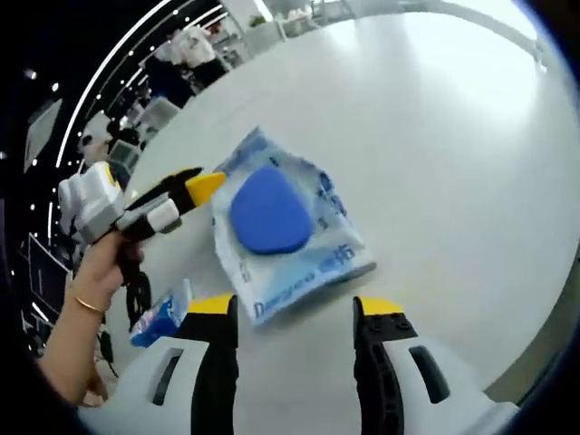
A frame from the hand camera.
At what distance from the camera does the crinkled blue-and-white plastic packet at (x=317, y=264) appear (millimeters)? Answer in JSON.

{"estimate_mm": 138}

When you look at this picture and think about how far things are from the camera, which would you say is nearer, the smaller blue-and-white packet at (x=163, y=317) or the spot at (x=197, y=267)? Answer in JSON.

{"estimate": "smaller blue-and-white packet at (x=163, y=317)"}

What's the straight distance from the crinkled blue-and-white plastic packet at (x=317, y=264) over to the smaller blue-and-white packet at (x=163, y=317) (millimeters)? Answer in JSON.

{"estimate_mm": 178}

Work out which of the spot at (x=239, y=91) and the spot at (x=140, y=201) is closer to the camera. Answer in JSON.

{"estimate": "spot at (x=140, y=201)"}

